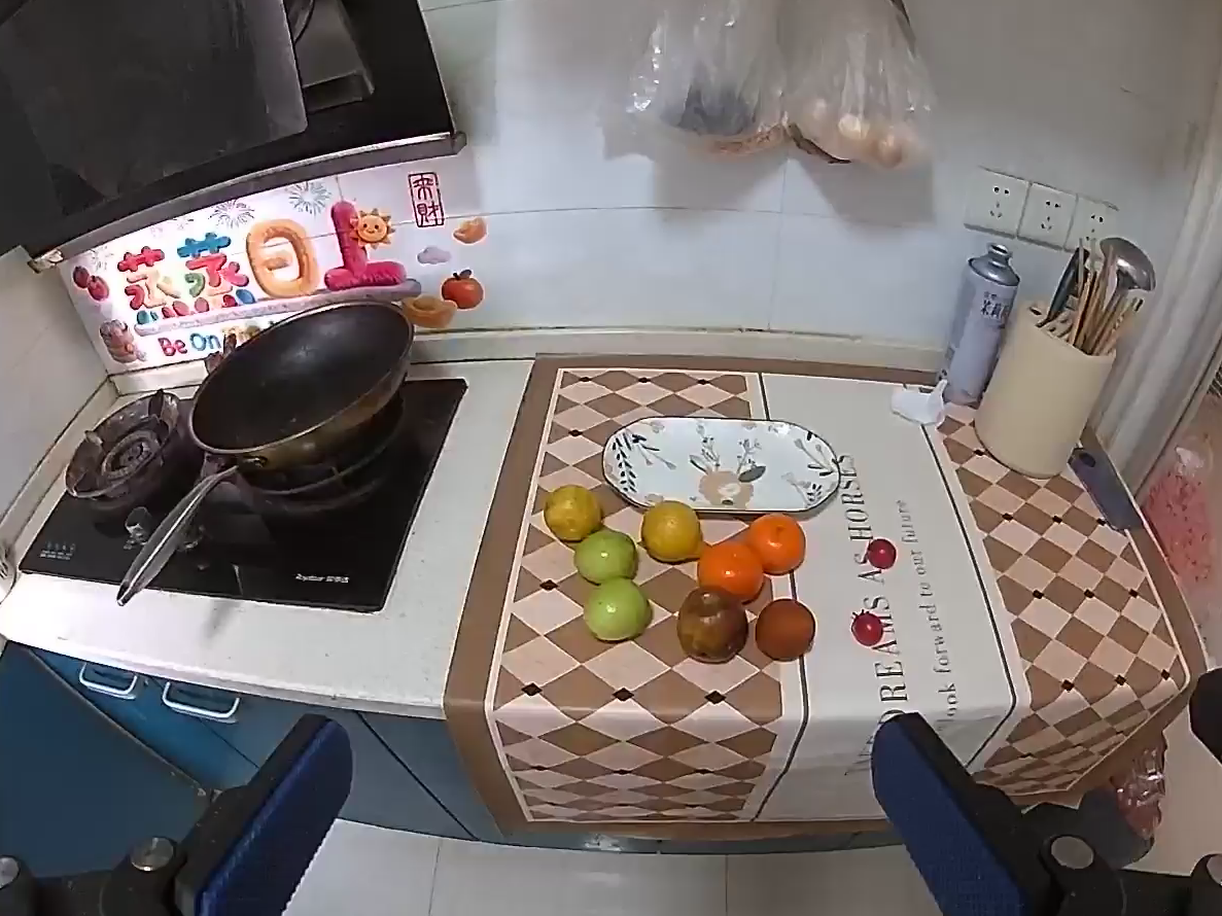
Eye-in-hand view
**Looking at the picture, would you say the utensil holder at column 1044, row 400 is left or right of the wok at column 303, row 385?**
right

**With the oval flowered plate at column 668, row 442 as the reference, is the wok at column 303, row 385 to its left or right in the image?**
left

**left or right: which way does the utensil holder at column 1044, row 400 go to reach the checkered counter cloth at column 606, row 719?**
left

**Answer down or up: on screen, which way is the checkered counter cloth at column 606, row 719 from the utensil holder at column 1044, row 400?**
down

**Assuming the wok at column 303, row 385 stays put, should the checkered counter cloth at column 606, row 719 be carried down or up in the picture to reach it?**
up

